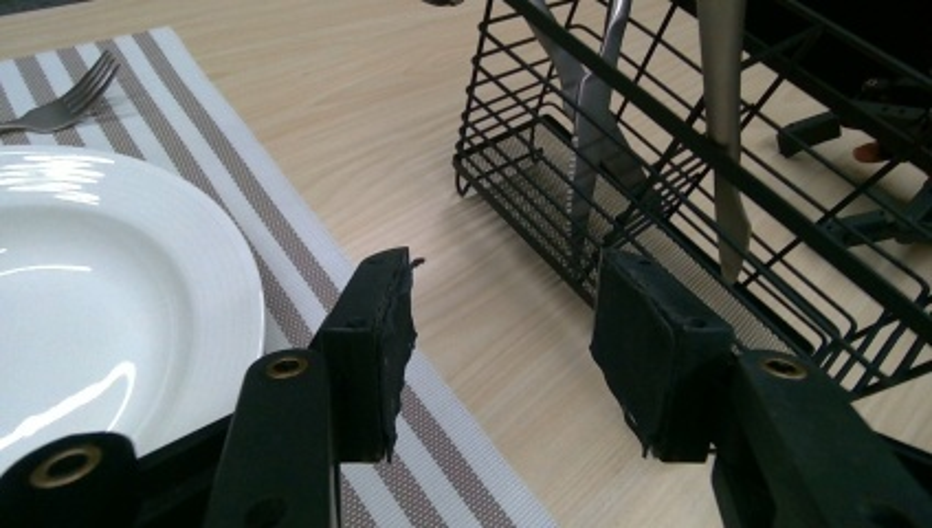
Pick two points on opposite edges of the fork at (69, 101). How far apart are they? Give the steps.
Real size ≈ 6.0 cm
Edges: (28, 130), (118, 67)
Apparent size = √((118 - 28)² + (130 - 67)²) = 110 px
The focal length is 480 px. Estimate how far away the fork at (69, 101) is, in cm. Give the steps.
Depth = focal length · real size / apparent size = 480 · 6.0 / 110 = 26.2 cm
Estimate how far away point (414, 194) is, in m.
0.29
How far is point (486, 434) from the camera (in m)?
0.22
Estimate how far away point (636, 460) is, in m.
0.23
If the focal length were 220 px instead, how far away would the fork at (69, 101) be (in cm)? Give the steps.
Depth = focal length · real size / apparent size = 220 · 6.0 / 110 = 12.0 cm
